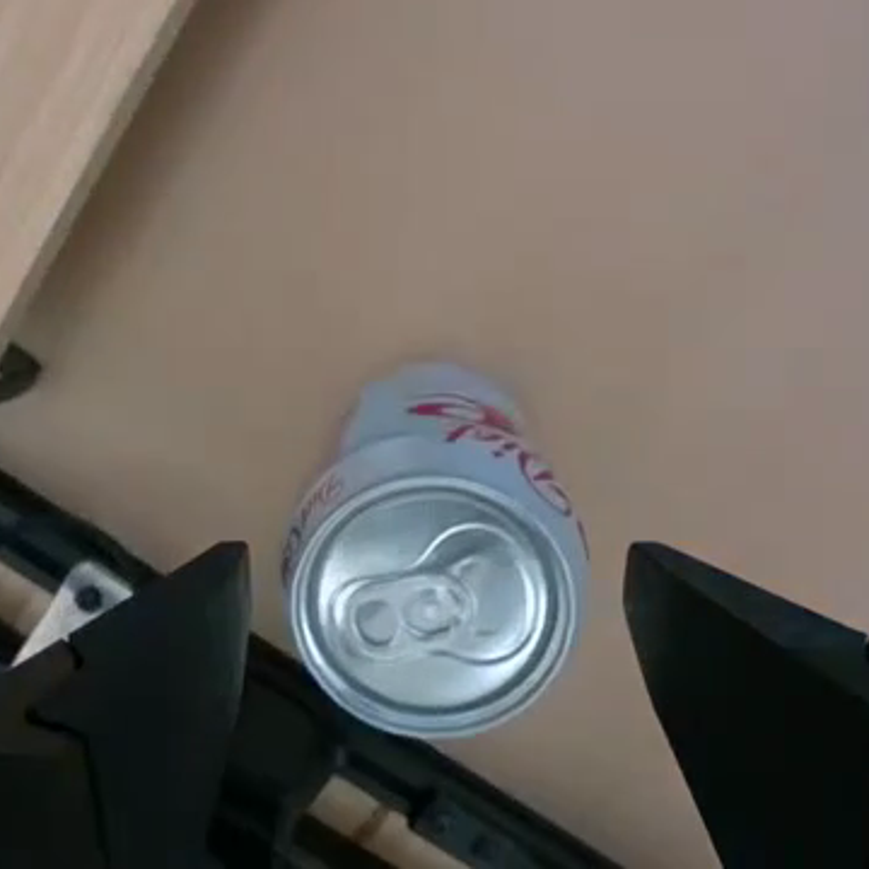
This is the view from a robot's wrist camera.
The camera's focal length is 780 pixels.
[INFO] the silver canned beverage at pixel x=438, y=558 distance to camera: 11 cm
